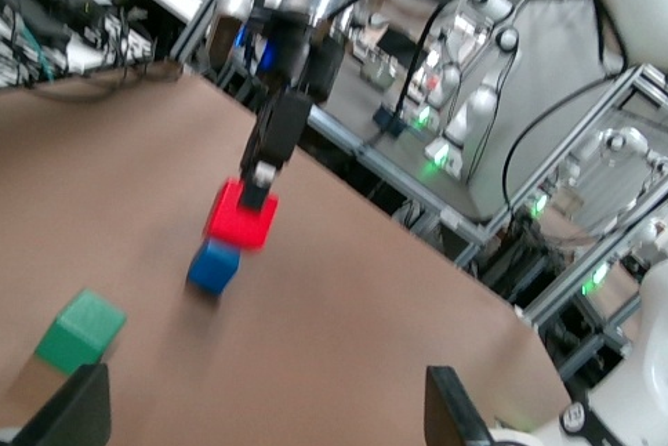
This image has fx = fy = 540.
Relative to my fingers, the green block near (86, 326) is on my left.
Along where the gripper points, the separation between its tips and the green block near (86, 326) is 31 cm.
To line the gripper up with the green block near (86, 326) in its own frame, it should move 19 cm left and 10 cm down.
